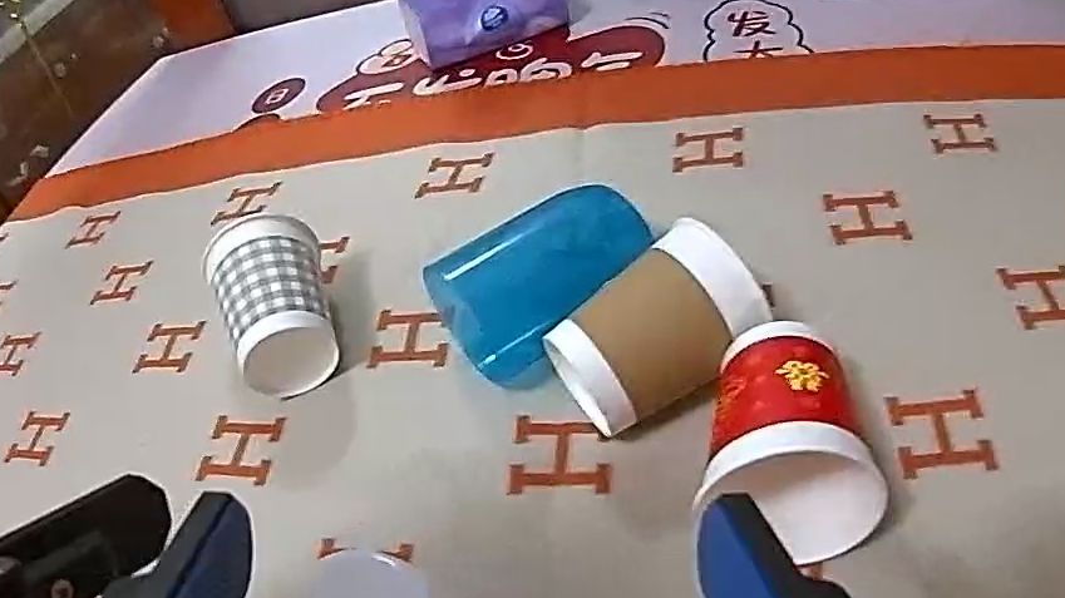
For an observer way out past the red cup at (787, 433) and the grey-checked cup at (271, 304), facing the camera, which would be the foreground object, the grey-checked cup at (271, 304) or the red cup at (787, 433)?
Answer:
the grey-checked cup
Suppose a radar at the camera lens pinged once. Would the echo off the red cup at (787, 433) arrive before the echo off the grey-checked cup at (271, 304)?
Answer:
yes
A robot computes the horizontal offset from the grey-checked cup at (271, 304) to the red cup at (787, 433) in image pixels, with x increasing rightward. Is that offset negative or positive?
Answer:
positive
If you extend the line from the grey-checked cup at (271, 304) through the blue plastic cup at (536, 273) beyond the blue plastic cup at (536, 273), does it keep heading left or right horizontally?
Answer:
right
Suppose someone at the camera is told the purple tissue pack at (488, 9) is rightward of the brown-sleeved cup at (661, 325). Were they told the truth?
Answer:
no
